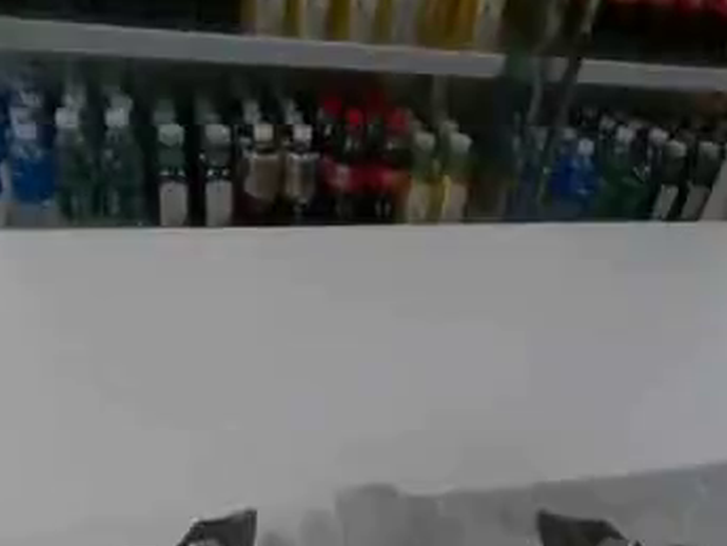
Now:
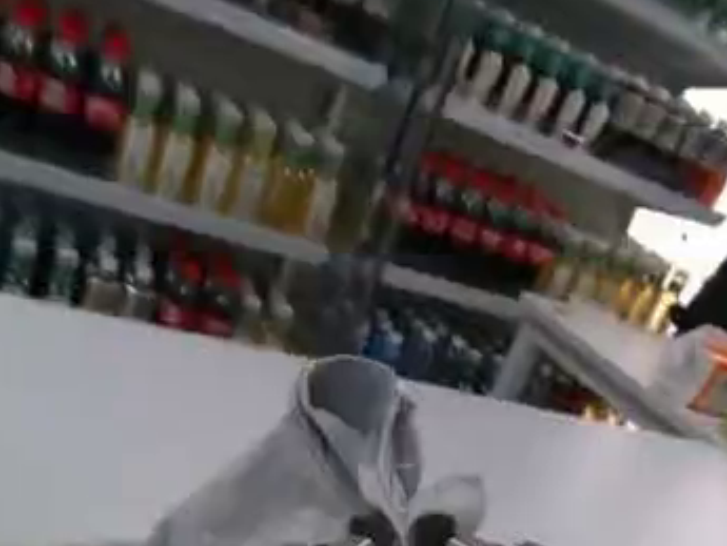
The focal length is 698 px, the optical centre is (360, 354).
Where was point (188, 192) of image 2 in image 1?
[335, 22]
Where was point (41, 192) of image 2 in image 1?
[163, 64]
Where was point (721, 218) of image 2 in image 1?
out of view
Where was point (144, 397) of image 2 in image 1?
[554, 345]
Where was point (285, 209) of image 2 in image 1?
[448, 15]
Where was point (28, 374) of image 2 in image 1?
[413, 351]
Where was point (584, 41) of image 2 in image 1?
out of view
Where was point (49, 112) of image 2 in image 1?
out of view
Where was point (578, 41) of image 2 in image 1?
out of view
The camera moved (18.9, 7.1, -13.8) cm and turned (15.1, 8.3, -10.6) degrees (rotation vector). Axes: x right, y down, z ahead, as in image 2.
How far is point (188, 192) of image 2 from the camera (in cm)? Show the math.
Same point in image 1: (335, 22)
Lens distortion: small
With the camera's turn undone = (335, 22) rotated by (-15.1, -8.3, 10.6) degrees = (280, 216)
Disparity in x = 280 - 188 = 92 px
Pixels from centre = 280 - 360 = -80 px
Depth = (focal length · move right - pixels from centre · move ahead) / disparity = (698 · 18.9 - (-80) · (-13.8)) / 92 = (13192.2 - 1104) / 92 = 12088.2 / 92 = 131.4 cm
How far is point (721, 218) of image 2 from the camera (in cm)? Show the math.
Same point in image 1: out of view, so can't triangulate
Depth by eye ≈ 168.7 cm
